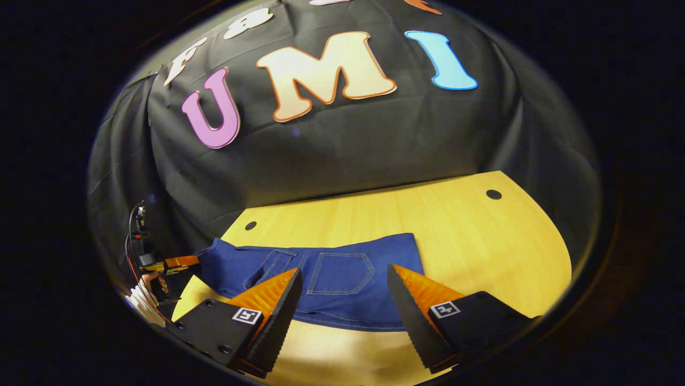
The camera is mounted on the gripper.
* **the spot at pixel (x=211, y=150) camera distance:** 48.0 centimeters
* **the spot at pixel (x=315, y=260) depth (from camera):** 36.3 centimeters
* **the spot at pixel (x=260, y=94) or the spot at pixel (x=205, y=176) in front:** the spot at pixel (x=260, y=94)
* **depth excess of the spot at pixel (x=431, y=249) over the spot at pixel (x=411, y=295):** 25.3 centimeters
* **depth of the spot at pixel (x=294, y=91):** 37.9 centimeters
